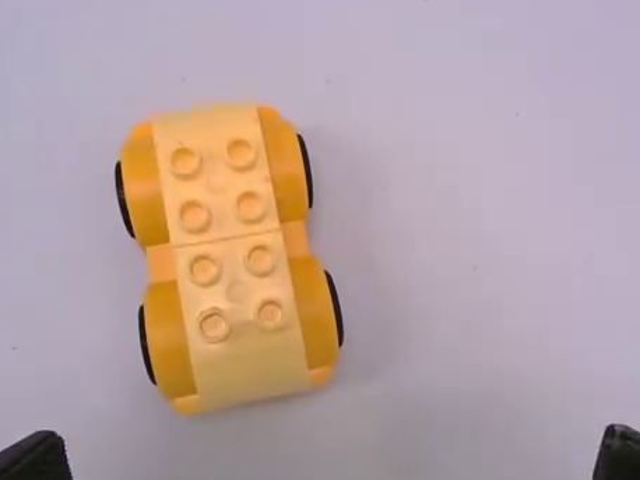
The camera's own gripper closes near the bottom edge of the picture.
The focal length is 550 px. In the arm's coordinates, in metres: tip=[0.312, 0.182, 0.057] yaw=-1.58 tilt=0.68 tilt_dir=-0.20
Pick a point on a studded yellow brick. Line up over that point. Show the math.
Studded yellow brick: at (239, 314)
Going straight down, the gripper lands at: (290, 418)
Offset right in the image ≈ -0.017 m
Offset up in the image ≈ 0.031 m
Image right, in the arm's axes = (cos(yaw), sin(yaw)) = (cos(-1.58), sin(-1.58)) = (-0.009, -1.000)
Image up, in the arm's axes = (-sin(yaw), cos(yaw)) = (1.000, -0.009)
Move = offset right * image right + offset up * image up = -0.017 * (-0.009, -1.000) + 0.031 * (1.000, -0.009) = (0.031, 0.017) m
Target = tip + move = (0.312, 0.182) + (0.031, 0.017) = (0.343, 0.199) m
Distance to move = sqrt(0.031^2 + 0.017^2) = 0.035 m
Lined up already (within 0.02 m)? 0.035 >= 0.02, so no
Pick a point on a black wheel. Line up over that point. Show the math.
Black wheel: at (119, 176)
Going straight down, the gripper lands at: (290, 418)
Offset right in the image ≈ -0.056 m
Offset up in the image ≈ 0.074 m
Image right, in the arm's axes = (cos(yaw), sin(yaw)) = (cos(-1.58), sin(-1.58)) = (-0.009, -1.000)
Image up, in the arm's axes = (-sin(yaw), cos(yaw)) = (1.000, -0.009)
Move = offset right * image right + offset up * image up = -0.056 * (-0.009, -1.000) + 0.074 * (1.000, -0.009) = (0.075, 0.055) m
Target = tip + move = (0.312, 0.182) + (0.075, 0.055) = (0.387, 0.237) m
Distance to move = sqrt(0.075^2 + 0.055^2) = 0.093 m
Lined up already (within 0.02 m)? 0.093 >= 0.02, so no
